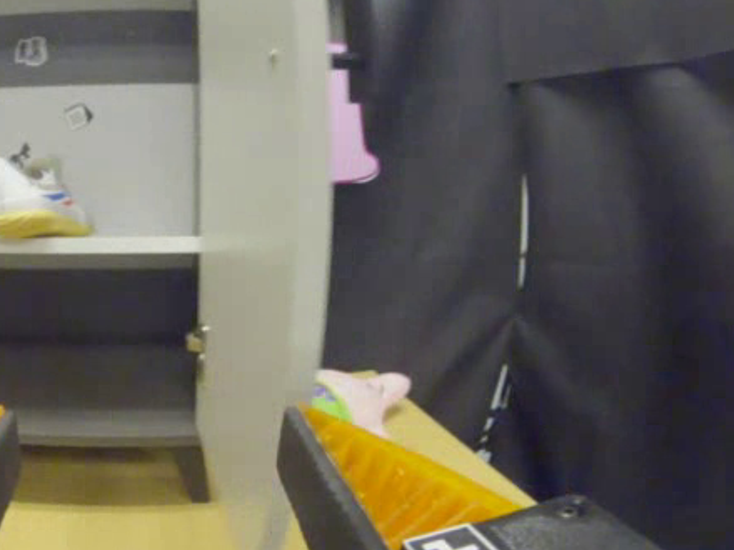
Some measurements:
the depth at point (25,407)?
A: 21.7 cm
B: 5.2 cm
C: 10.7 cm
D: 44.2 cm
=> D
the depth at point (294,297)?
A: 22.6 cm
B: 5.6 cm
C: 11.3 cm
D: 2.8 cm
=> A
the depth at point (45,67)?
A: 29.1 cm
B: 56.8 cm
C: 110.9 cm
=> B
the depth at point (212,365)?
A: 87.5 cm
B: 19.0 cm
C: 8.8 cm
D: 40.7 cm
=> D
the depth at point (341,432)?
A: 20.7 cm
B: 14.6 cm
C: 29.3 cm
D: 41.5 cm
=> B
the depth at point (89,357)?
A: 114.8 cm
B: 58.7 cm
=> B
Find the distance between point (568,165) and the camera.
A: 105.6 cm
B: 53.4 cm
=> A
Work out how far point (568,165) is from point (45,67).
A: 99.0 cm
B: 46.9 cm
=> A
